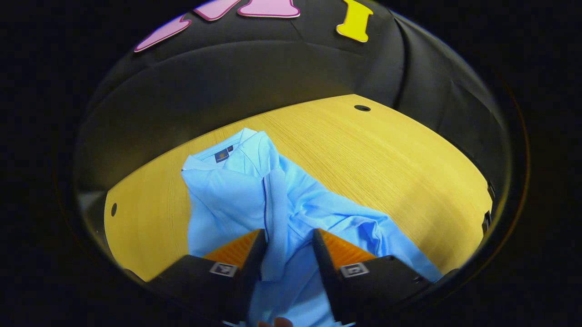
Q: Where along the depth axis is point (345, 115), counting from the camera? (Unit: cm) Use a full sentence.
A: Point (345, 115) is at a depth of 34.4cm.
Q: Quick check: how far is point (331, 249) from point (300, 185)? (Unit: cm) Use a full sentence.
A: Between point (331, 249) and point (300, 185), the distance is 10.4cm.
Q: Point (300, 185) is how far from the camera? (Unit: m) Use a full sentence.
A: Measured from the camera, point (300, 185) is 0.184m away.
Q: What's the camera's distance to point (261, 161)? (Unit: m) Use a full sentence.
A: The distance from the camera to point (261, 161) is 0.226m.
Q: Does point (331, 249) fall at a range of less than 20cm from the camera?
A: Yes.
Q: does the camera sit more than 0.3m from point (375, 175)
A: No.
